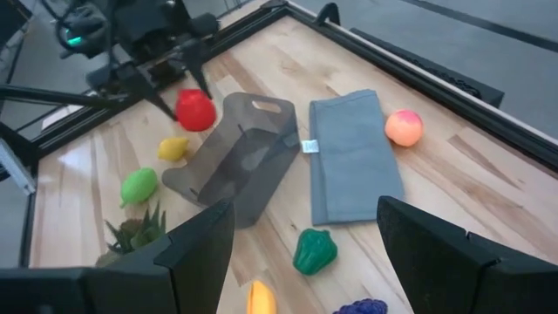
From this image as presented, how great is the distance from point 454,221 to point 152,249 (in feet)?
1.22

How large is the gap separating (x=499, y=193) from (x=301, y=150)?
0.27m

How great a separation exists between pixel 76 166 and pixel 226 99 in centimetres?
40.3

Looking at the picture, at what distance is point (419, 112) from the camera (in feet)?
1.47

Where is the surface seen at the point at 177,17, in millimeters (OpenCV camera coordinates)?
(-128, -175, 350)

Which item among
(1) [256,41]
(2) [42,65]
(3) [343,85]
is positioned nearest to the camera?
(3) [343,85]

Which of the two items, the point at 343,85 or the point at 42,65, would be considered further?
the point at 42,65

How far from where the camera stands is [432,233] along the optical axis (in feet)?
0.24

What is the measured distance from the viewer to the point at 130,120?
66.7cm

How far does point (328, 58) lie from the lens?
59.7 centimetres

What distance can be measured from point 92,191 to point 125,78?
0.32m

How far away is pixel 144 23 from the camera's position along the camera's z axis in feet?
1.05

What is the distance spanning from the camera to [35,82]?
3.05 meters

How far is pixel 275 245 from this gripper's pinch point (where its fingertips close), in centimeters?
29.5

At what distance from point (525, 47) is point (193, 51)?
198.8 centimetres

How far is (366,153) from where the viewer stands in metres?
0.42

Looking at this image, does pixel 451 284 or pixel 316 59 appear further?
pixel 316 59

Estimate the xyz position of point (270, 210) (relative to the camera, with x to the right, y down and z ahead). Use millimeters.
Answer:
(-14, 78, 420)

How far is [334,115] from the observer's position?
479 mm

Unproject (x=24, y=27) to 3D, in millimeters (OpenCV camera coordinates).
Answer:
(-3619, -1850, 3988)

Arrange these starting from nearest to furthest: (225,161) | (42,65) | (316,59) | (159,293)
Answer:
1. (159,293)
2. (225,161)
3. (316,59)
4. (42,65)

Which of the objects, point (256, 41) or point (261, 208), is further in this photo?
point (256, 41)

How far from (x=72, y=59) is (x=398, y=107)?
3816 millimetres

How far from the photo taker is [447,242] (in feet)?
0.22

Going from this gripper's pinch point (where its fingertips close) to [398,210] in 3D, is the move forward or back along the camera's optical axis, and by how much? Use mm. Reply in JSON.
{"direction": "back", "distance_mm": 19}

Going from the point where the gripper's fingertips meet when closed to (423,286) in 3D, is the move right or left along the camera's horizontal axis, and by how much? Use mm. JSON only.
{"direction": "right", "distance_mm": 29}

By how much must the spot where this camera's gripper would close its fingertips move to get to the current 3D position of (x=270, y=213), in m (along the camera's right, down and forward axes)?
(-0.024, 0.063, 0.308)
